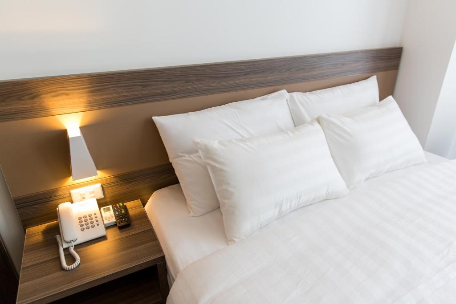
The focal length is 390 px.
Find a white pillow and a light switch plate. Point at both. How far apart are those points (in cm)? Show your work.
White pillow: at (270, 176), depth ~ 157.5 cm
Light switch plate: at (87, 192), depth ~ 171.3 cm
Difference in the image plane ~ 80.3 cm
Depth difference = 171.3 - 157.5 = 13.8 cm
Distance = sqrt(difference in the image plane**2 + depth difference**2) = sqrt(80.3**2 + 13.8**2) = 81.5 cm
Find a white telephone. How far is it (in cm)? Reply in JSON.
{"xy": [77, 227], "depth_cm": 159.6}
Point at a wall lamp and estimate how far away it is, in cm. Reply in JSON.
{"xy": [79, 155], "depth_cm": 152.1}
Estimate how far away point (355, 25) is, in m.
2.293
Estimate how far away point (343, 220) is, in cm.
158.1
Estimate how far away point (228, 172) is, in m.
1.556
